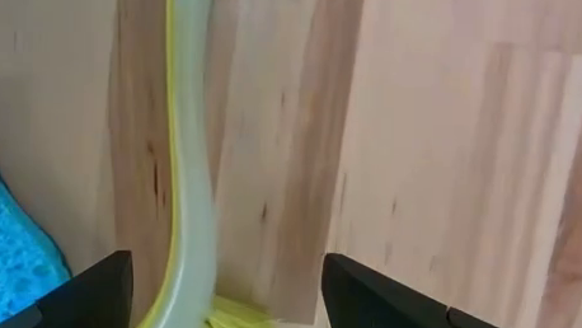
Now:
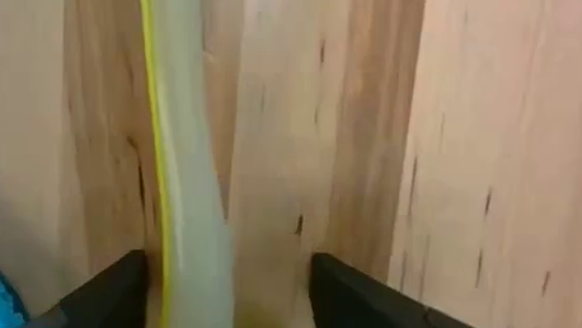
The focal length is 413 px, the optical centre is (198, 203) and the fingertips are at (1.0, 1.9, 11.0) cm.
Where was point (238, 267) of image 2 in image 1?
[220, 239]
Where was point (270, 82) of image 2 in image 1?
[247, 116]
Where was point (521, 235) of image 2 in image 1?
[415, 231]
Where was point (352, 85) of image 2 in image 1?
[303, 122]
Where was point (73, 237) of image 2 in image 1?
[104, 220]
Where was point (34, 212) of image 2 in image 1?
[79, 199]
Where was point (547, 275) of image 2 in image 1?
[433, 258]
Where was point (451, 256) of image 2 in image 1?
[368, 243]
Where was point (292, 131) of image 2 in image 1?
[262, 149]
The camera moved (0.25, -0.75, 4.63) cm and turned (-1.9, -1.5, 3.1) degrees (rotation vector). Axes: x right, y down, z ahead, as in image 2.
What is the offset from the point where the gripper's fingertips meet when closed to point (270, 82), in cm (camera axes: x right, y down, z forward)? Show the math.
Match in image 1: (247, 116)
Lens distortion: small, but the point shifts too little to triangulate reliably
Estimated depth ≈ 10.0 cm
Right of the camera = (x − centre x) × depth ÷ focal length = (270 − 198) × 10.0 ÷ 413 = 1.7 cm
Down from the camera = (y − centre y) × depth ÷ focal length = (82 − 203) × 10.0 ÷ 413 = -2.9 cm
Offset = (right, down, depth) − fingertips = (1.7, -2.9, 10.0) − (1.0, 1.9, 11.0) = (0.7, -4.8, -1.0) cm
Would closing now pinch that exact spot? no
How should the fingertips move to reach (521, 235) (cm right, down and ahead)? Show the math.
Match in image 1: (415, 231)
Lens distortion: small
With the camera's turn undone = (415, 231) rotated by (1.9, 1.5, -3.1) degrees = (430, 205)
Shift in x = 430 − 521 = -91 px
Pixels from centre = 430 − 198 = 232 px
Depth = (focal length × move right − pixels from centre × move ahead) ÷ shift = (413 × 0.25 − 232 × 4.63) ÷ (-91) = (103.25 − 1074.16) ÷ (-91) = -970.91 ÷ (-91) = 10.7 cm
Right of the camera = (x − centre x) × depth ÷ focal length = (521 − 198) × 10.7 ÷ 413 = 8.4 cm
Down from the camera = (y − centre y) × depth ÷ focal length = (235 − 203) × 10.7 ÷ 413 = 0.8 cm
Offset = (right, down, depth) − fingertips = (8.4, 0.8, 10.7) − (1.0, 1.9, 11.0) = (7.4, -1.1, -0.3) cm
Would closing now pinch that exact spot? no
